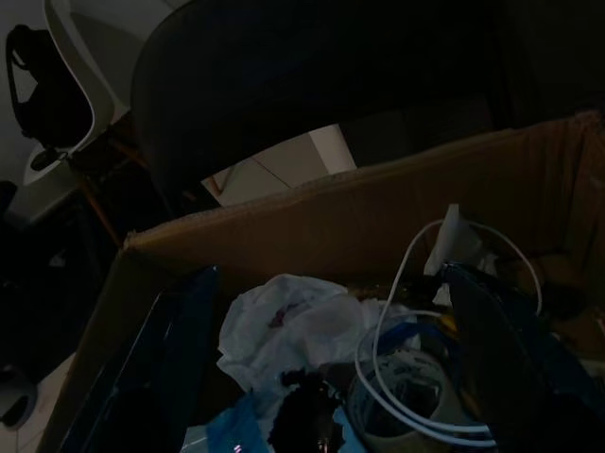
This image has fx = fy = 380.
Out of the spot at pixel column 195, row 290 and the spot at pixel column 390, row 163, which one is the farther away?
Answer: spot at pixel column 390, row 163
What distance is there between the spot at pixel column 195, row 290 and the spot at pixel column 390, row 163, in centimetres? Number only.
Answer: 25.7
How far off is the spot at pixel column 236, row 71 from whoever took this picture, in centimetres? Number only.
Answer: 42.2
Give an estimate of the distance between the spot at pixel column 515, row 364 and the spot at pixel column 236, row 71. (Unit: centimetres) Number only.
Answer: 41.4
What depth would a depth sensor at the camera report for the spot at pixel column 377, row 329, in centimetres? Number only.
Answer: 28.5
